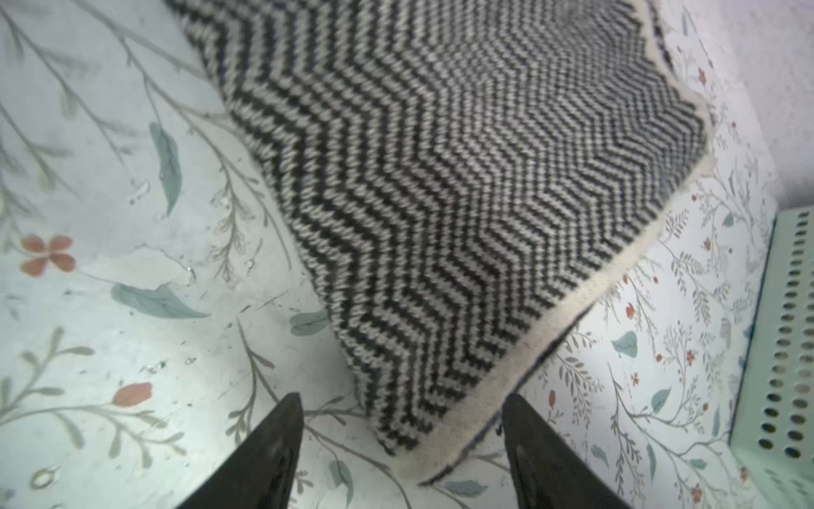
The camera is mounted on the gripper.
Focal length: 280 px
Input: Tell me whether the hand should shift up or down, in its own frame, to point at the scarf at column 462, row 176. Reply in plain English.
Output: In the end effector's frame, pointing straight at the scarf at column 462, row 176 requires the gripper to move up.
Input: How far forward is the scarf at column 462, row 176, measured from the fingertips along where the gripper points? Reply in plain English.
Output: Only counting the approach direction, the scarf at column 462, row 176 is forward of the fingertip plane by 9.6 cm.
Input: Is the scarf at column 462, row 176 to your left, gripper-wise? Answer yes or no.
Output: no
